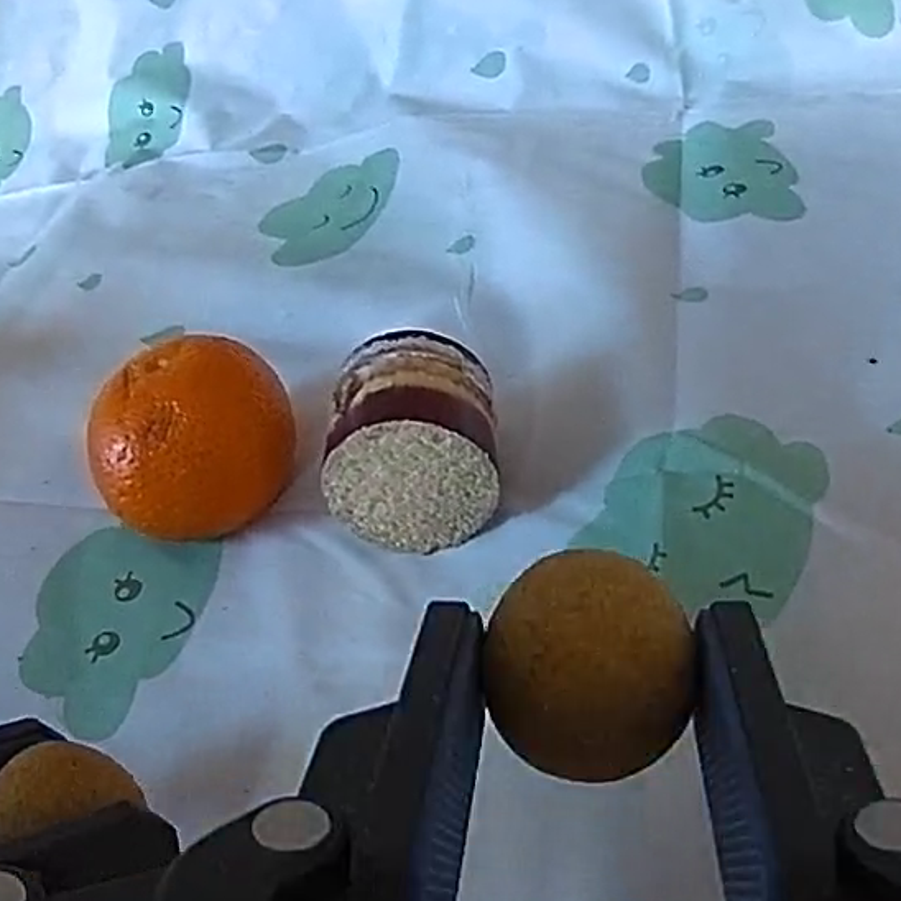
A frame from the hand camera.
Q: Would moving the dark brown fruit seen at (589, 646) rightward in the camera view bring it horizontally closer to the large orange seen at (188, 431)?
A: no
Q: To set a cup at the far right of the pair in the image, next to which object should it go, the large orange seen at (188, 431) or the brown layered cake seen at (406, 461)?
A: the brown layered cake
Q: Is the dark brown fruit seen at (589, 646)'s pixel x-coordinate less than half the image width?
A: no
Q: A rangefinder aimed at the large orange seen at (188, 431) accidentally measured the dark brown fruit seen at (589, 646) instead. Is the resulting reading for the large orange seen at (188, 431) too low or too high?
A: too low
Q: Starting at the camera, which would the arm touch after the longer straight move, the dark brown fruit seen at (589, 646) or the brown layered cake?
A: the brown layered cake
